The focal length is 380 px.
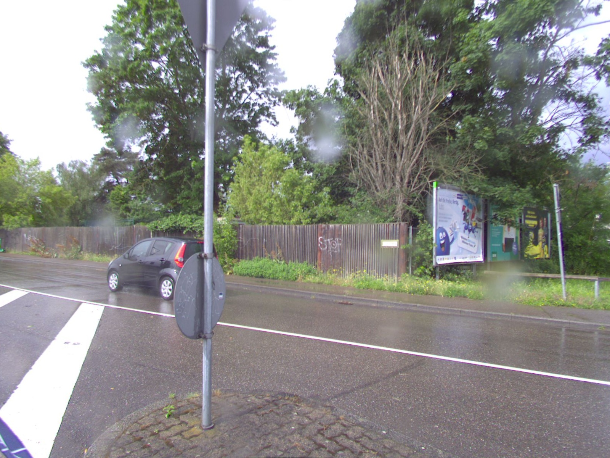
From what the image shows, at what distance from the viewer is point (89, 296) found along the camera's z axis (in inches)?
377

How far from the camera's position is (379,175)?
14.0 metres

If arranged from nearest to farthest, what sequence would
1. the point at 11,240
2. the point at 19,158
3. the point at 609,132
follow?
the point at 609,132
the point at 11,240
the point at 19,158

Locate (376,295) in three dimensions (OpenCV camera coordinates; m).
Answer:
(2.19, 2.00, 11.90)

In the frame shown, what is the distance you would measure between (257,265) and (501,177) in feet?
31.6

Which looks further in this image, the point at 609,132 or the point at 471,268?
the point at 471,268

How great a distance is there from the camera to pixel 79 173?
73792mm

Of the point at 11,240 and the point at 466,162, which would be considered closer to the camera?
the point at 466,162

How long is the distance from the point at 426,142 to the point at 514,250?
317 inches

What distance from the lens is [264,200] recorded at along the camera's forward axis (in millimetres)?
17477

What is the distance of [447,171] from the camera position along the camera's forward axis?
484 inches

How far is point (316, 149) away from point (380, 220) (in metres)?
8.37

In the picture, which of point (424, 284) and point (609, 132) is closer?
point (424, 284)

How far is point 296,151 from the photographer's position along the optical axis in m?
18.3

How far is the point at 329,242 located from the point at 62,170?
78.0m

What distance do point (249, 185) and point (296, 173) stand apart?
5143 millimetres

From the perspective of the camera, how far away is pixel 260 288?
39.6 feet

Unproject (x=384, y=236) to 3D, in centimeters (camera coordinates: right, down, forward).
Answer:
(260, 22, 1257)

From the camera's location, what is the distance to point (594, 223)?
67.5 feet

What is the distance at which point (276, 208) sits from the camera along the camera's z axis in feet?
53.8

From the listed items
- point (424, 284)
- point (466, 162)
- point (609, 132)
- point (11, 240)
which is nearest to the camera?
point (424, 284)

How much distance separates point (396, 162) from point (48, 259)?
22.8 m

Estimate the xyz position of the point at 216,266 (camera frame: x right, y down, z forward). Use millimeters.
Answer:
(-2118, 861, 9001)
